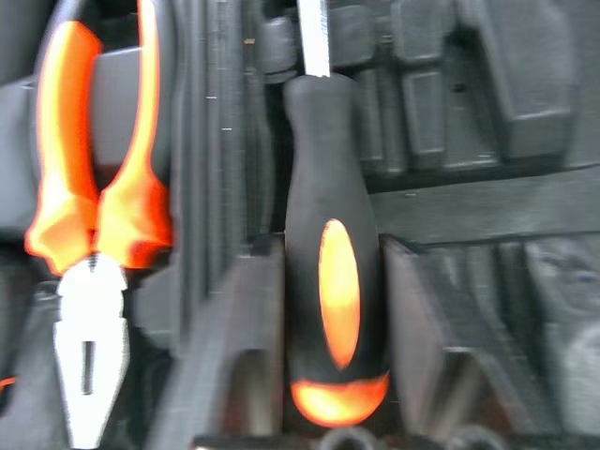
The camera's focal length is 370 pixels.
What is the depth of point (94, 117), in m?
0.122
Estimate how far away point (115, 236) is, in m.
0.101
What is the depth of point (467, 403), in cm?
5.7
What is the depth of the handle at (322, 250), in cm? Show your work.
True size ≈ 2.0 cm
Edges: (285, 252), (378, 248)
Apparent size = √((378 − 285)² + (252 − 248)²) = 93 px
Depth = focal length × true size ÷ apparent size = 370 × 2.0 ÷ 93 = 8.0 cm
